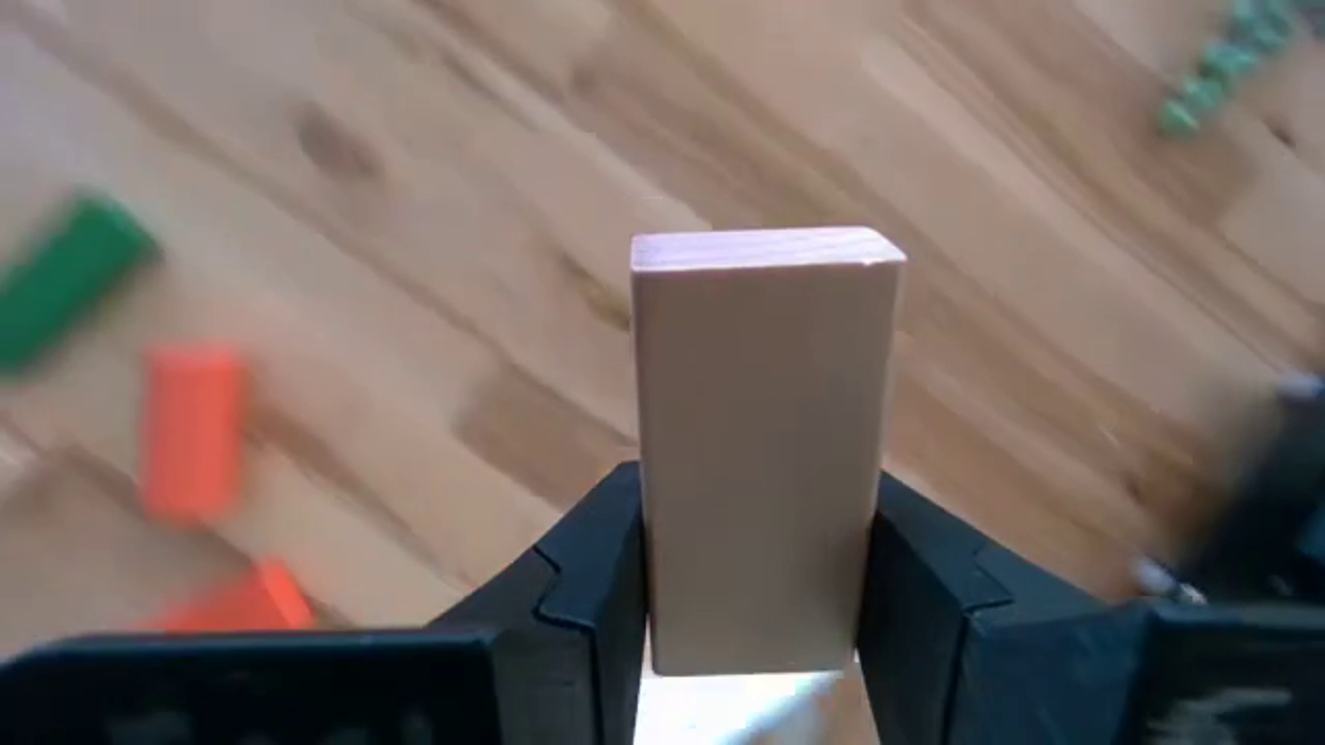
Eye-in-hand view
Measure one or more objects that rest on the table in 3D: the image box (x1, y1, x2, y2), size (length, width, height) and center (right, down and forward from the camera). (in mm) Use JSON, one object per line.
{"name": "red toy block", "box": [143, 346, 244, 528], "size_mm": [66, 28, 27], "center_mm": [-177, 23, 262]}

